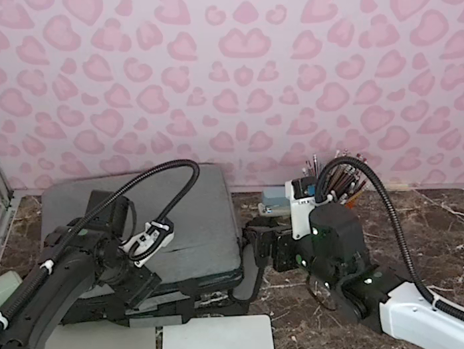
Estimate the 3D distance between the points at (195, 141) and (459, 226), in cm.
64.8
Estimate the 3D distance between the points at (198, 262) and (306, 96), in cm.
43.4
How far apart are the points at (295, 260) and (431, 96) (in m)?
0.575
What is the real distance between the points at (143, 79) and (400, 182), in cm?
69.3
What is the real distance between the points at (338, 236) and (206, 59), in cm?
54.8
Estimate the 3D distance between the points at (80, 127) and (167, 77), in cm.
24.0
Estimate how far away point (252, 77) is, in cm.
104.5
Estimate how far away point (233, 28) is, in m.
0.966
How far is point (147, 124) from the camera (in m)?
1.130
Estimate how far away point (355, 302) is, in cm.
63.7
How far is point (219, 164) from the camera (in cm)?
121.2
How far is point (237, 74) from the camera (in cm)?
104.3
